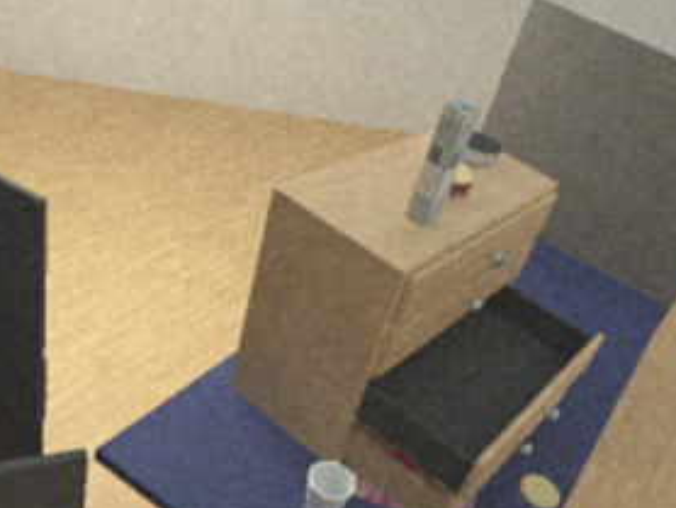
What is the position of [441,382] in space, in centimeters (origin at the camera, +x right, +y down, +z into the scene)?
(18.5, 23.1, 132.7)

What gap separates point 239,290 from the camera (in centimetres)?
260.8

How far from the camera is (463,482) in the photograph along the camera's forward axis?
110.5cm

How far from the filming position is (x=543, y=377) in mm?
1413

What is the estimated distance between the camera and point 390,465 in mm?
1191

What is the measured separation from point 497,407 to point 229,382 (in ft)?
1.58

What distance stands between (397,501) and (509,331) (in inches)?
18.38

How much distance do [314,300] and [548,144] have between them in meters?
1.12

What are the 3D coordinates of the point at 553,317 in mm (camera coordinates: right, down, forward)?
(427, 127, 1478)

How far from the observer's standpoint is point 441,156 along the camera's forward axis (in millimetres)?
1093

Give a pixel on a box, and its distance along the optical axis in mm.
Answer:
[441, 161], 1095 mm

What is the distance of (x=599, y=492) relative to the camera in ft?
7.29

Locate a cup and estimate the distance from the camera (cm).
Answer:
(329, 484), 118.0 cm

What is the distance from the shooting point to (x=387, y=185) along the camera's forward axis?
4.050 ft

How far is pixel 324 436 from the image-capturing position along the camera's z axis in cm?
123.8
